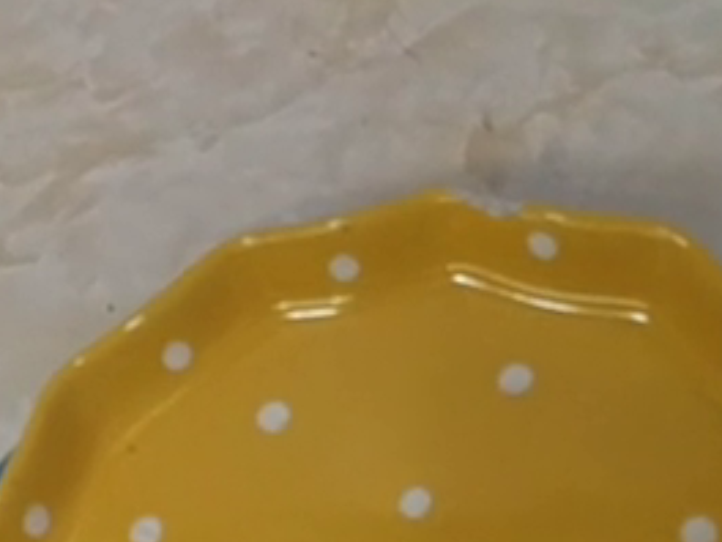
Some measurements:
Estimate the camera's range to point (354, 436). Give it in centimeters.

Approx. 29.9 cm.

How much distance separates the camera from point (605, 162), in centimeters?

Approx. 35.6 cm.

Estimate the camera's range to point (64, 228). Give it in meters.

Approx. 0.370 m.

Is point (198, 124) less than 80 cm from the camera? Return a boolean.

True

